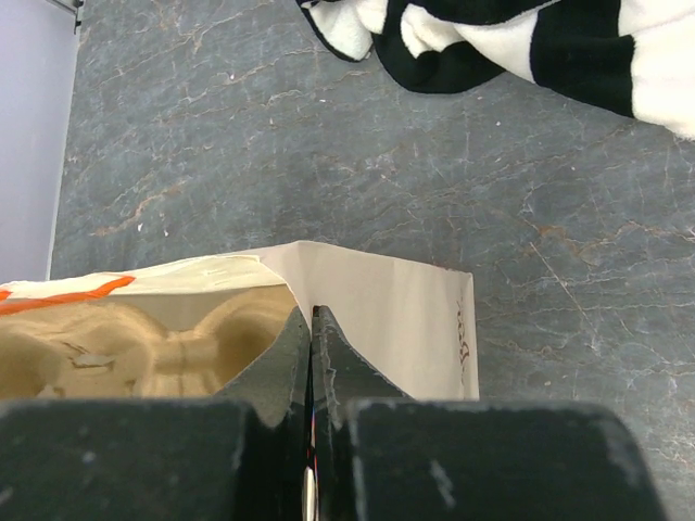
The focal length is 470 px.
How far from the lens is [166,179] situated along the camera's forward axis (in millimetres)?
526

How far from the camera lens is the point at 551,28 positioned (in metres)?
0.309

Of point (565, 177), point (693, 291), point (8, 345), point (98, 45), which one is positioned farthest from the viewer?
point (98, 45)

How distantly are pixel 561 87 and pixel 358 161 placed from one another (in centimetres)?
16.3

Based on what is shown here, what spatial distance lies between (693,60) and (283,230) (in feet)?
1.046

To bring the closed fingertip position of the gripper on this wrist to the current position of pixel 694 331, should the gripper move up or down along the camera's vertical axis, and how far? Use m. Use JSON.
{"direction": "down", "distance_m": 0.026}

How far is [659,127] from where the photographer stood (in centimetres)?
31.0

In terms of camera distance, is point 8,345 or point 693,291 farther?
point 693,291

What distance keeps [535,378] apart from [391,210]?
0.166 metres

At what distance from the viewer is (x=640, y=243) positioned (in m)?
0.310

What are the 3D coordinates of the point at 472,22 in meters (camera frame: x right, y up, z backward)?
(0.084, 0.161, -0.322)

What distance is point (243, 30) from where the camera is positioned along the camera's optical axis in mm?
486

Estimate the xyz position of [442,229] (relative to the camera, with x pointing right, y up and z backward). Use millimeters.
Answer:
(73, 24, -371)

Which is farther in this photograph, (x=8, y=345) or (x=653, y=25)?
(x=653, y=25)

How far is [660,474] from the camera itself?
0.296 m

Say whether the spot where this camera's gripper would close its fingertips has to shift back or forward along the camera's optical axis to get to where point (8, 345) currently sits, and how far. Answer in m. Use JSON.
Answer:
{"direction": "forward", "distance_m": 0.063}

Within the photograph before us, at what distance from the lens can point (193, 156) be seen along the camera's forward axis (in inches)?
19.99

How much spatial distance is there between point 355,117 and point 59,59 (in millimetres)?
544

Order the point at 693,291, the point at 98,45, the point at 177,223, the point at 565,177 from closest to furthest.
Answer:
the point at 693,291 → the point at 565,177 → the point at 177,223 → the point at 98,45

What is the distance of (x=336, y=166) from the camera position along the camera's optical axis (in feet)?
1.380

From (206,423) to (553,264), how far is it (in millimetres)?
337

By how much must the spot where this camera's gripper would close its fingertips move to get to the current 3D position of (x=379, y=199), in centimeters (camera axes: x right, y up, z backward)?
(3.8, 6.9, -24.9)

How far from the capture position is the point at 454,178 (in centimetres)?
37.0

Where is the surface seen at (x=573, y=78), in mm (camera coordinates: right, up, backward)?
(147, 118, -314)

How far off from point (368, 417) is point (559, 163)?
345mm

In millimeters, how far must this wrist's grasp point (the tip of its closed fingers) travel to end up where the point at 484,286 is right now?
233

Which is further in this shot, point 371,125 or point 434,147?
point 371,125
